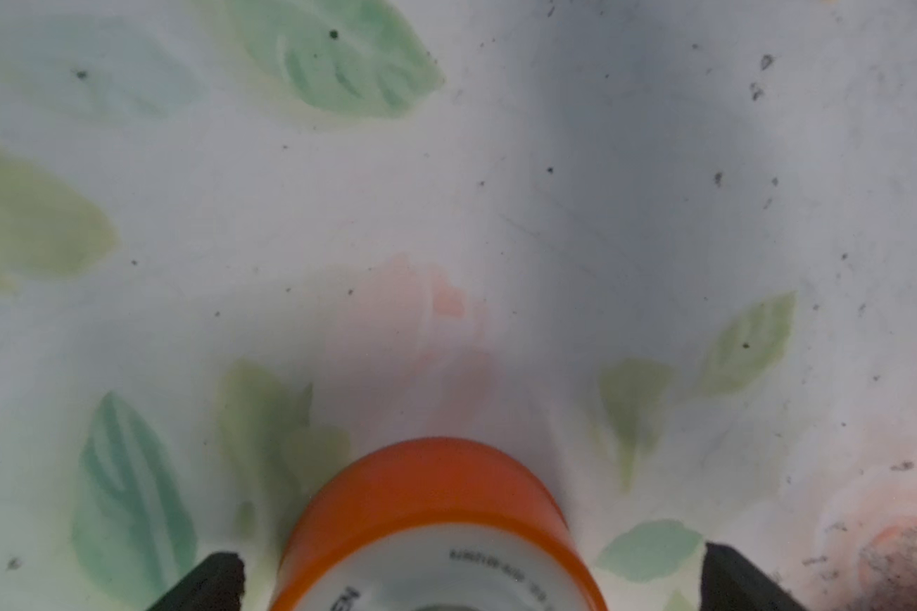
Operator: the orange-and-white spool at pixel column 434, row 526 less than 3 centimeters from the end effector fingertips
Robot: yes
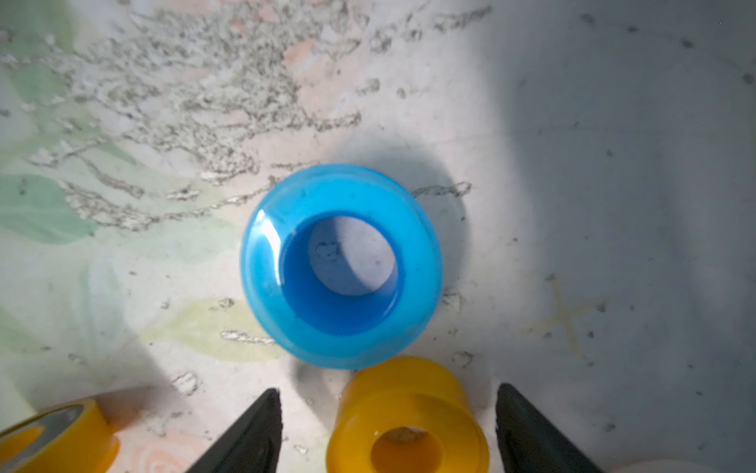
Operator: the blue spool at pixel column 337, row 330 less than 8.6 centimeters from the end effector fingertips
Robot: yes
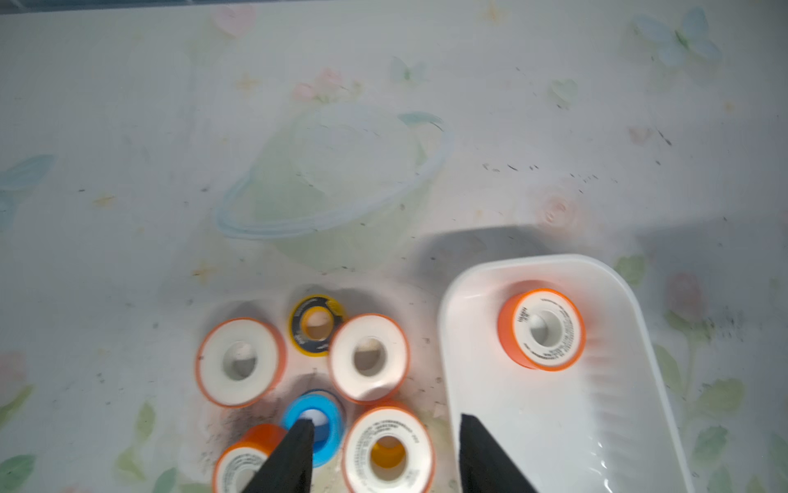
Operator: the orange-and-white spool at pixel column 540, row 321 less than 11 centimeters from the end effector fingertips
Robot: no
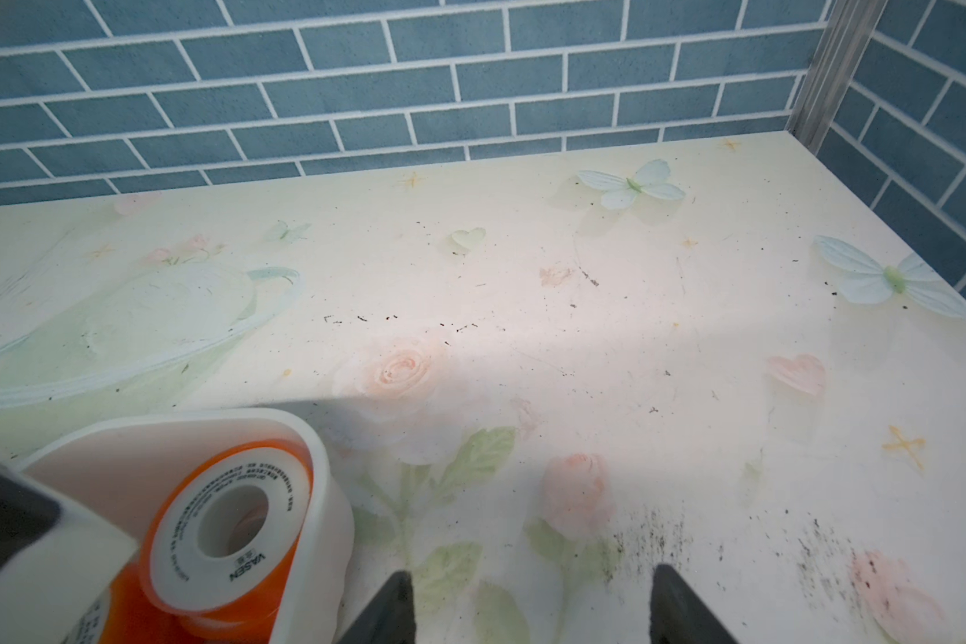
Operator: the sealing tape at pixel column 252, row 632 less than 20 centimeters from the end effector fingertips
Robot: yes
